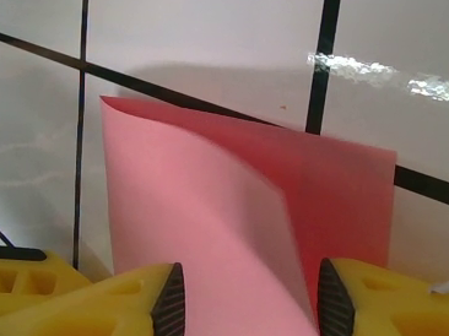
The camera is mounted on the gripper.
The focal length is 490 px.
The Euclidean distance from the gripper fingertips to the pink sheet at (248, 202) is 0.026 meters.
